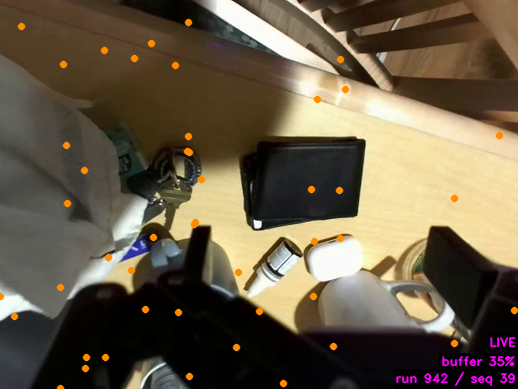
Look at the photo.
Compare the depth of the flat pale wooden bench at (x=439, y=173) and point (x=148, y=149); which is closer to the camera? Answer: Point (x=148, y=149).
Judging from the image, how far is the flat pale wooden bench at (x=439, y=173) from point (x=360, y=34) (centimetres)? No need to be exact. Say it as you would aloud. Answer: Twenty-eight centimetres.
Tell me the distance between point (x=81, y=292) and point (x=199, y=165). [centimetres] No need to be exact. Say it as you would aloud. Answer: Twenty-eight centimetres.
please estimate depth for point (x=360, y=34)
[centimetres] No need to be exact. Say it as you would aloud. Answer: Sixty centimetres.
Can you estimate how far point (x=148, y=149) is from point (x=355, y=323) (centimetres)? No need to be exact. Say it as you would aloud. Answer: Twenty-six centimetres.
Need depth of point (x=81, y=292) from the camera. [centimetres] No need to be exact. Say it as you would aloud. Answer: Eleven centimetres.
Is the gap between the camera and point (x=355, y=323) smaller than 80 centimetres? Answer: Yep.
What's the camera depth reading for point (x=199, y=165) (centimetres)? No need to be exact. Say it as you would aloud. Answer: Thirty-eight centimetres.
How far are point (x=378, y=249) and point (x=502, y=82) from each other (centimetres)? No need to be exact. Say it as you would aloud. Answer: Twenty-two centimetres.
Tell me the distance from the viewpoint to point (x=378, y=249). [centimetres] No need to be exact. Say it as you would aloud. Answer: Forty-six centimetres.
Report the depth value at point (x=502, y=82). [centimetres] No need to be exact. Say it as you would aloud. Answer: Forty-two centimetres.
